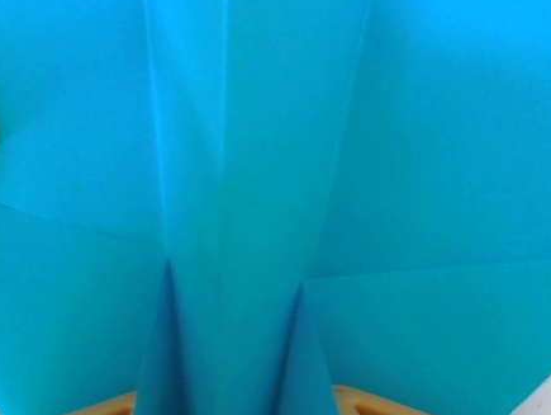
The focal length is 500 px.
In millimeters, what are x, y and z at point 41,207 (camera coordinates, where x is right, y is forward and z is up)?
(-39, 80, 0)

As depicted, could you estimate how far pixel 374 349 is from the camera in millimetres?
87

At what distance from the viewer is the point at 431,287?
3.42 inches

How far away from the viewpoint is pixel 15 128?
7.7cm

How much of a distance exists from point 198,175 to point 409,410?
5.1cm

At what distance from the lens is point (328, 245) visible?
0.087 meters

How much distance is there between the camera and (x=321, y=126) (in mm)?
80

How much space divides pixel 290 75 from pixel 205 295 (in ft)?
0.115

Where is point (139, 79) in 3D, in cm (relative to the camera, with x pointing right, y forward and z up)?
(-2.2, 8.0, 2.1)

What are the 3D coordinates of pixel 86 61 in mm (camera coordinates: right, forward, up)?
(-30, 78, 23)

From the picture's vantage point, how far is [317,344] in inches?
3.07

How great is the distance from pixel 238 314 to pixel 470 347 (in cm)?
4.1

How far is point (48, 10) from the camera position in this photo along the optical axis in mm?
75

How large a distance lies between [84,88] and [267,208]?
0.115 ft

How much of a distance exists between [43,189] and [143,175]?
0.016 metres

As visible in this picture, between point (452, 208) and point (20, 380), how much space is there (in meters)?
0.080

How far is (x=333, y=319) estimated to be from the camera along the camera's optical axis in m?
0.088

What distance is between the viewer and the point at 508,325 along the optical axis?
0.087m
